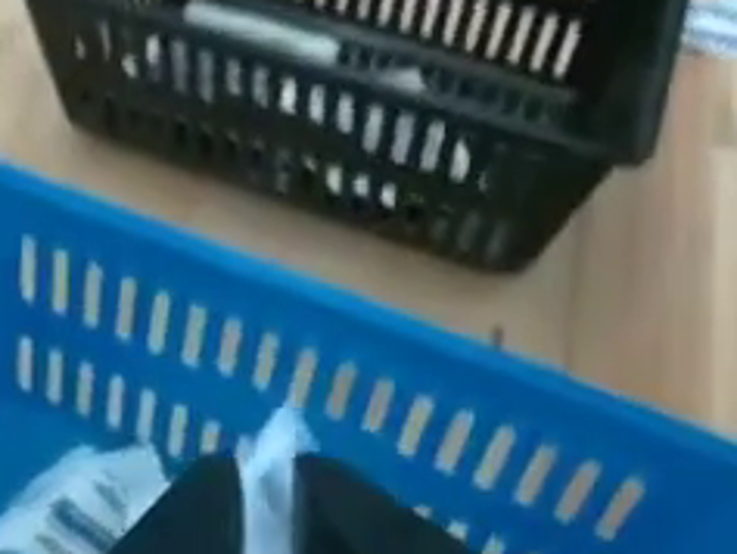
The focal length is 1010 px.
Between the surface at 315,234 and the surface at 4,23, the distance is 12.9 centimeters.
Comparing the surface at 315,234 and the surface at 290,371, the smaller distance from the camera belongs to the surface at 290,371.
From the surface at 38,91 to the surface at 290,371 it is 15.4 centimeters.
Between the surface at 293,387 and the surface at 216,231, the lens is nearest to the surface at 293,387.
Relative to the camera, the surface at 4,23 is deeper than the surface at 82,7 by 7.5 centimeters.
The distance from the camera to the surface at 38,91 is 28.5 centimeters.
In the real scene, the surface at 216,231 and the surface at 293,387 are separated by 8.7 centimeters, point to point.
